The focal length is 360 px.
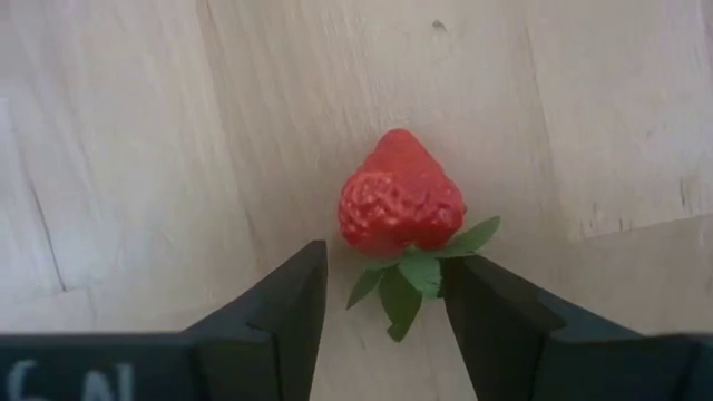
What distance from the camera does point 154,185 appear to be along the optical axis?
0.113m

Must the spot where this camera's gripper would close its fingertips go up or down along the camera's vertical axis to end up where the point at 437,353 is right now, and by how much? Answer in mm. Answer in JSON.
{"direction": "down", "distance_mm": 29}

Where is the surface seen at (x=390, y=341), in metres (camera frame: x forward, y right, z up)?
(0.113, 0.011, -0.044)

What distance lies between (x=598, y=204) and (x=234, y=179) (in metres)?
0.109

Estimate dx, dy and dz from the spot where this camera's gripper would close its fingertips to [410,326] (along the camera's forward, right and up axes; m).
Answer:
(0.003, 0.007, -0.021)

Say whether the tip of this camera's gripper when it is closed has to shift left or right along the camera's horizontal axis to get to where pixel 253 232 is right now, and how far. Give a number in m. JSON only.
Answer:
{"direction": "left", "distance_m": 0.042}

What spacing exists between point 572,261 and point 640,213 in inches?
0.94

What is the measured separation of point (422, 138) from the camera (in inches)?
4.22

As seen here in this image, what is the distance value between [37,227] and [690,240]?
20.2 cm

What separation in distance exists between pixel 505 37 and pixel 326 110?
0.056 m

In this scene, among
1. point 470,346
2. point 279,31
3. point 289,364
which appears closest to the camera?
point 289,364

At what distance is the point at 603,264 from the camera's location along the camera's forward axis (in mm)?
107

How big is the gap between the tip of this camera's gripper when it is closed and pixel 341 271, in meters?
0.015

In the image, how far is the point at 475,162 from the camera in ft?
0.350

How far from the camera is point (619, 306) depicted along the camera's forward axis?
0.353 ft

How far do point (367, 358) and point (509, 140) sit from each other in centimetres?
7.9

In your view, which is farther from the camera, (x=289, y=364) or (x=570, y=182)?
(x=570, y=182)

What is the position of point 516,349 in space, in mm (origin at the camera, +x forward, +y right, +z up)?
(67, 30, -28)

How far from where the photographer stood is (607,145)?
104mm

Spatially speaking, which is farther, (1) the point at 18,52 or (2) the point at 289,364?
(1) the point at 18,52

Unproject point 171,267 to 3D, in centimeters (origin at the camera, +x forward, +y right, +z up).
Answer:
(11.5, -5.9, -2.2)

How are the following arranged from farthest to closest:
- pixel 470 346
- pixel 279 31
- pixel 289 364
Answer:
pixel 279 31 → pixel 470 346 → pixel 289 364

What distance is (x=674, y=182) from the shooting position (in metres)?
0.104

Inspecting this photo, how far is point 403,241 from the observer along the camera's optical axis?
0.311 ft

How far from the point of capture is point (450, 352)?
112mm

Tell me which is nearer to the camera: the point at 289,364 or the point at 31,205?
the point at 289,364

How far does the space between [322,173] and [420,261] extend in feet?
0.128
